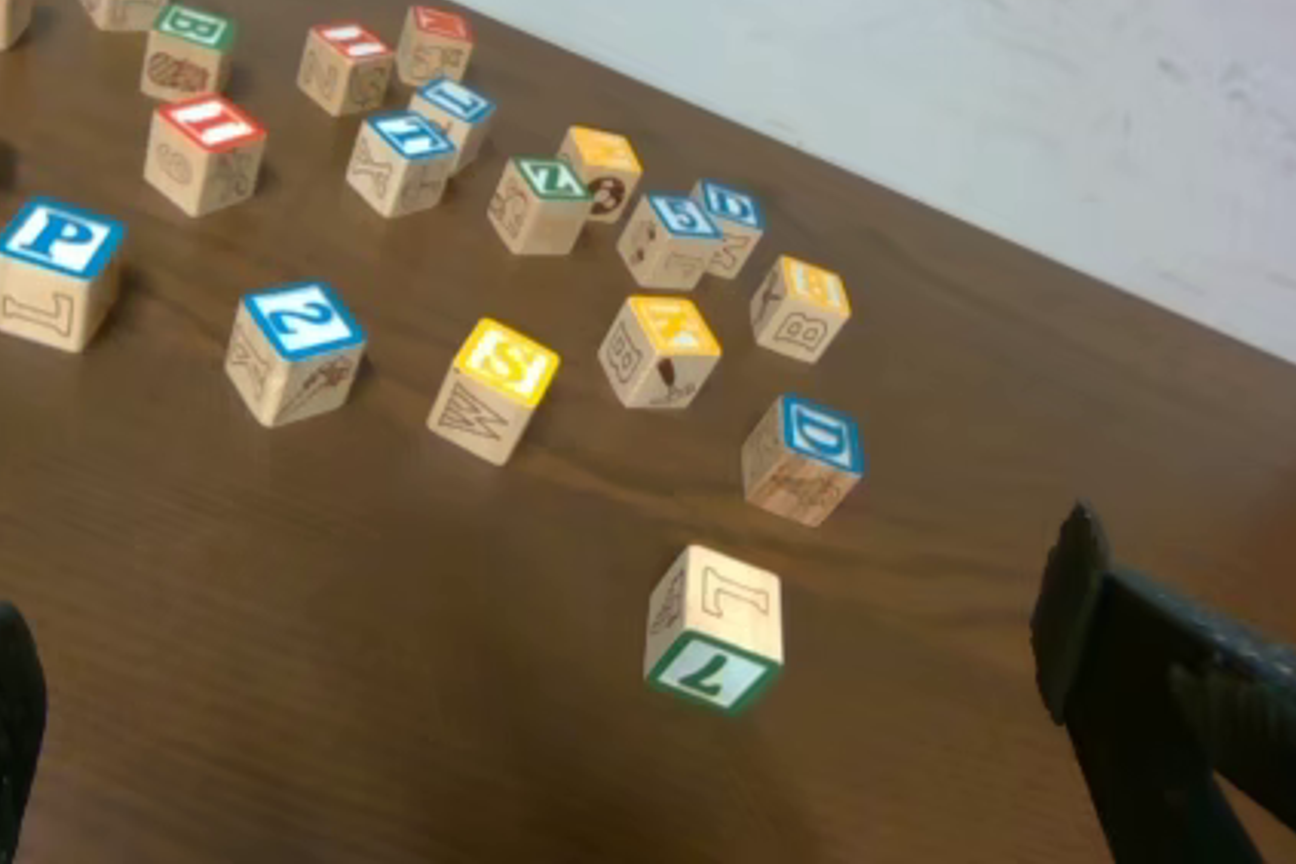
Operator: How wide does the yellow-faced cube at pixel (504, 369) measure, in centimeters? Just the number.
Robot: 2.8
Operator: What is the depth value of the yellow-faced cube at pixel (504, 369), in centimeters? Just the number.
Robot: 31.9
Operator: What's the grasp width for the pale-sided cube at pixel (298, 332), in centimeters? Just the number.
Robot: 4.4
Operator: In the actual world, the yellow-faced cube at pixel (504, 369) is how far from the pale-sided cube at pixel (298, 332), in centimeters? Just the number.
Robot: 6.6
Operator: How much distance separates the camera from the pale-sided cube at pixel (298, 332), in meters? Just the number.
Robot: 0.298
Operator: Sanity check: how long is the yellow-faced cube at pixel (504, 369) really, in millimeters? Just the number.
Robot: 43
